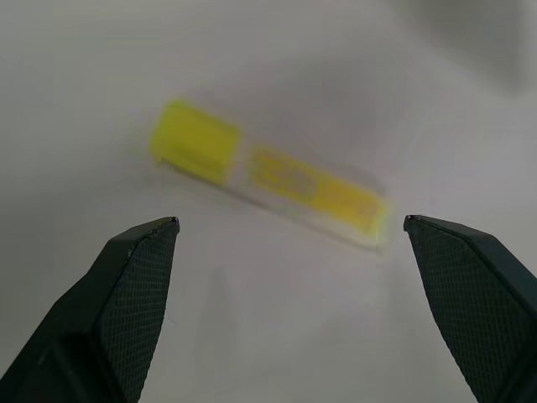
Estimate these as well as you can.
**Question:** how big is the yellow highlighter lengthwise
(in cm) Answer in JSON.
**Answer:** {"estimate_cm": 11.7}

**Question:** width check, the yellow highlighter vs 5.6 centimetres: is it wider
Answer in JSON.
**Answer:** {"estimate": false}

